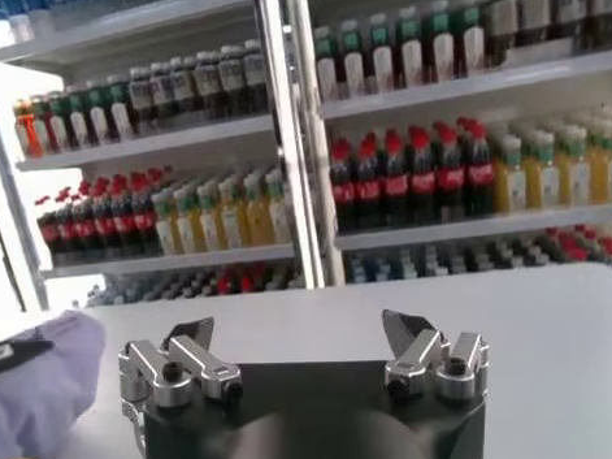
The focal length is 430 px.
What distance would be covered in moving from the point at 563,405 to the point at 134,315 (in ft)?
1.960

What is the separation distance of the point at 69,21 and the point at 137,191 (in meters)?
0.522

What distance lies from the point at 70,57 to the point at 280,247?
3.183 feet

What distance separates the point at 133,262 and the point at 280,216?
477 millimetres

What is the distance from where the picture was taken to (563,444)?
32.9 cm

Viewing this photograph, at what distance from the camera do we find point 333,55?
1116 millimetres

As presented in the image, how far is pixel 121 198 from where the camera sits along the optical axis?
1.265 meters

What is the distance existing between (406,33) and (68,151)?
1039 mm

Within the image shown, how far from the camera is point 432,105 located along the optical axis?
1.345 m

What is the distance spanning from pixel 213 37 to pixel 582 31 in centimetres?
102.4

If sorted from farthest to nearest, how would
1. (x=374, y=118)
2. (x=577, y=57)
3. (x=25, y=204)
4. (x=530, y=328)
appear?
(x=25, y=204), (x=374, y=118), (x=577, y=57), (x=530, y=328)

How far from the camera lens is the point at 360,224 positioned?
1168 millimetres

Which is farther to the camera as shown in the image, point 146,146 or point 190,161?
point 190,161

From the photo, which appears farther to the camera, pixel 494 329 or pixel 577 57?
pixel 577 57

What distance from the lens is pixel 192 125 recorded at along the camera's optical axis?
1.204 m

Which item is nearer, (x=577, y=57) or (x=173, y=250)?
(x=577, y=57)

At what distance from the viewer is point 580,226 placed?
1212mm

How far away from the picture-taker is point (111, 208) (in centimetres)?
127.3

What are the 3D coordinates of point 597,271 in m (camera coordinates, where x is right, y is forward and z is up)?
(0.391, 0.585, -0.056)

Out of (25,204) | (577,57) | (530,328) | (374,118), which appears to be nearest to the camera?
(530,328)

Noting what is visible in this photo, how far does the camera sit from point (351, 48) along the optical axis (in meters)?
1.094

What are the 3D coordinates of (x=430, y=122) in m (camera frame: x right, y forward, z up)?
(0.394, 1.365, 0.339)

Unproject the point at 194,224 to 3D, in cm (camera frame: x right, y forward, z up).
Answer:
(-33.0, 124.1, 1.6)
